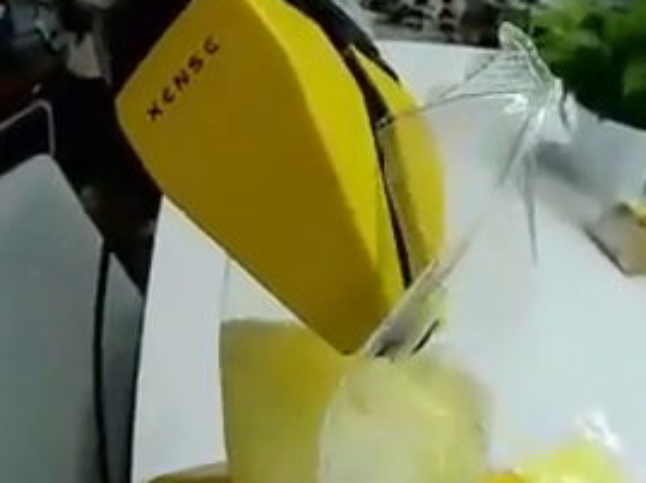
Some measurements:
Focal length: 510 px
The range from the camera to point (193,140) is six centimetres.
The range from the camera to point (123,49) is six centimetres.
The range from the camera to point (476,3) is four hundred sixty-two centimetres.
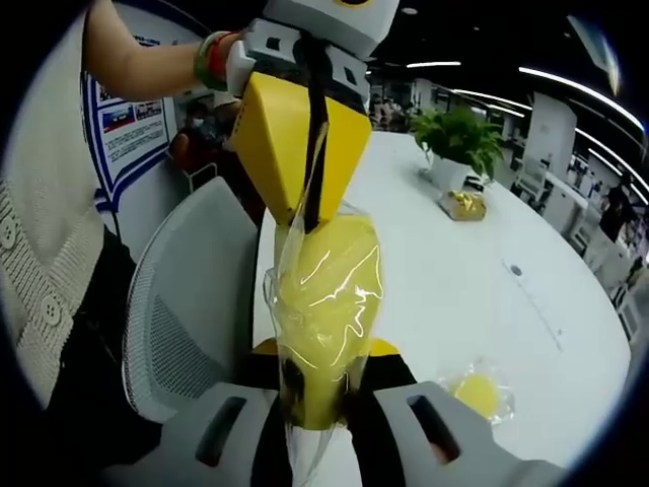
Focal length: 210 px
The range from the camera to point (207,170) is one hundred fifty-eight centimetres.
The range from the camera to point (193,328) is twenty-four centimetres.
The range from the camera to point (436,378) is twenty-three centimetres.
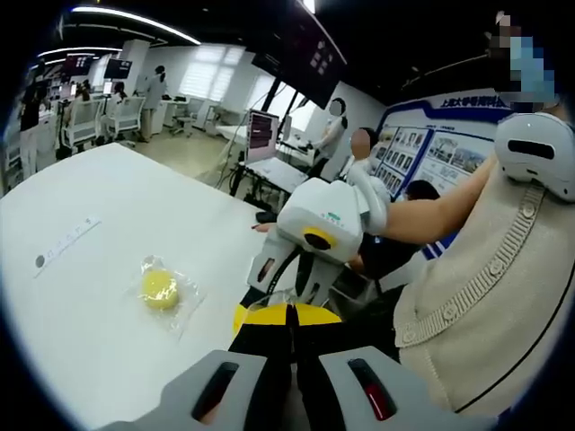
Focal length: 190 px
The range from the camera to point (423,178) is one hundred seventy-seven centimetres.
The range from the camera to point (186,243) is forty-five centimetres.
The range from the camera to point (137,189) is fifty-one centimetres.
